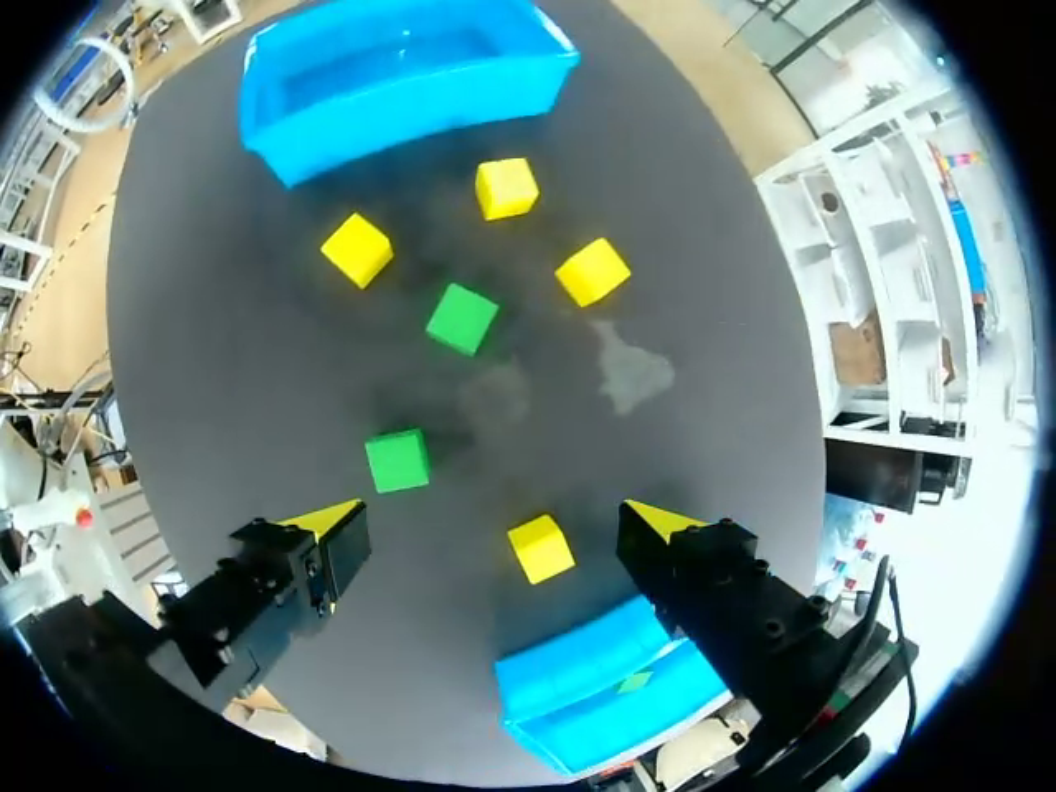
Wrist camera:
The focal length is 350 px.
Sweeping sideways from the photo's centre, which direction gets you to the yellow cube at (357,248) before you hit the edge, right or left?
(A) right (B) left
(B)

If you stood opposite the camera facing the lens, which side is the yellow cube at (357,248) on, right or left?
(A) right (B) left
(A)

